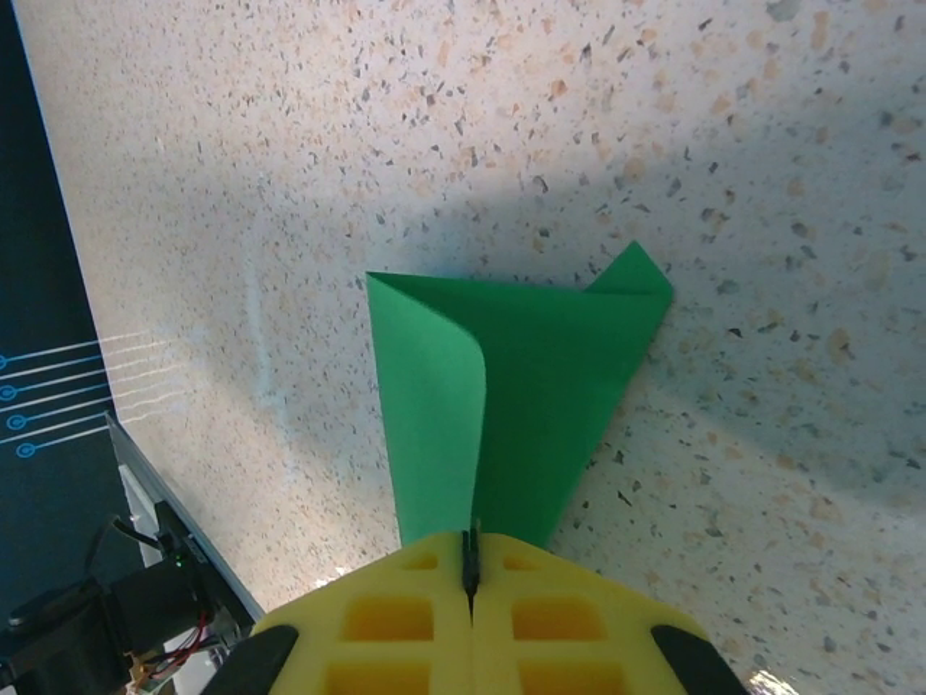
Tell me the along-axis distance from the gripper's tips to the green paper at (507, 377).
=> 0.033 m.
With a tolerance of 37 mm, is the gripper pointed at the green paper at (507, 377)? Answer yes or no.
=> Yes.
